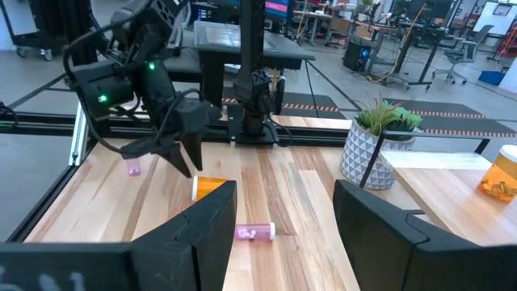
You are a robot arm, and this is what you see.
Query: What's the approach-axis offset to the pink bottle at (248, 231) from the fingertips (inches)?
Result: Still 9.9 inches.
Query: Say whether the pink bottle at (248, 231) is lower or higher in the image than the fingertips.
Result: The pink bottle at (248, 231) is lower in the image.
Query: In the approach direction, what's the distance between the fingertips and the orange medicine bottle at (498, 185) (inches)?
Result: Estimated 8.4 inches.
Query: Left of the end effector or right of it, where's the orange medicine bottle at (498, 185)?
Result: Going by the photo, right.
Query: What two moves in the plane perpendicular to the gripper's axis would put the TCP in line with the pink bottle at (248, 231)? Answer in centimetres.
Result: The sideways and vertical offset from the gripper's axis to the pink bottle at (248, 231) is 3.6 centimetres left and 22.3 centimetres down.
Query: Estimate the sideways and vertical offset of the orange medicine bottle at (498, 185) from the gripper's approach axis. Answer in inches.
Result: It's 11.9 inches right and 4.6 inches down in the gripper's frame.
